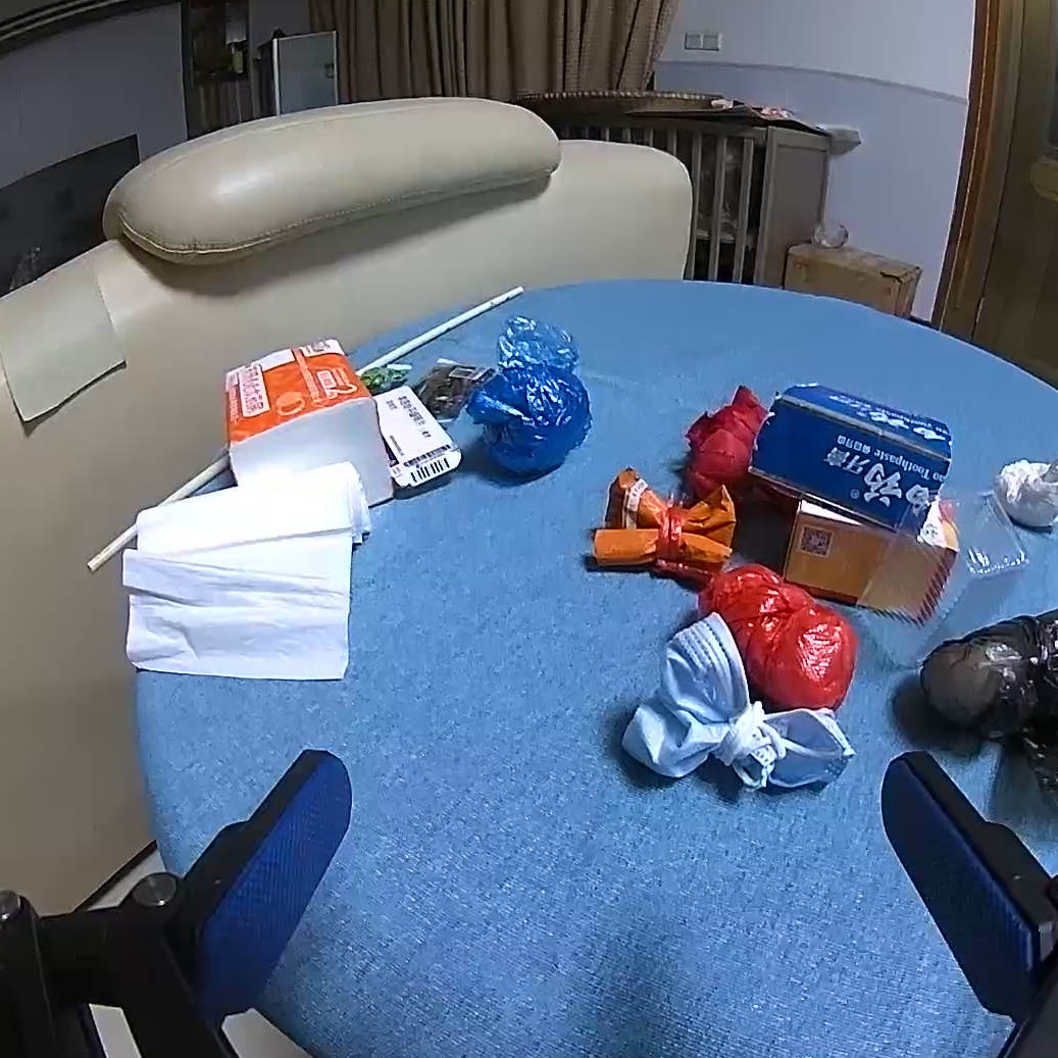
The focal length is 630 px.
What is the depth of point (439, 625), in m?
0.286
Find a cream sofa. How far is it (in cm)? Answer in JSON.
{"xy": [329, 173], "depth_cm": 42.9}
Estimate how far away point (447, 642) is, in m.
0.279
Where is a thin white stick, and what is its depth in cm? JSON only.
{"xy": [450, 324], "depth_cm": 59.2}
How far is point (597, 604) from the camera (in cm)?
29.9
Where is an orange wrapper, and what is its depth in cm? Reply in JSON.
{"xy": [665, 531], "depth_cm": 30.6}
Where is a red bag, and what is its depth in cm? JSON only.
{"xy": [783, 633], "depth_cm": 23.1}
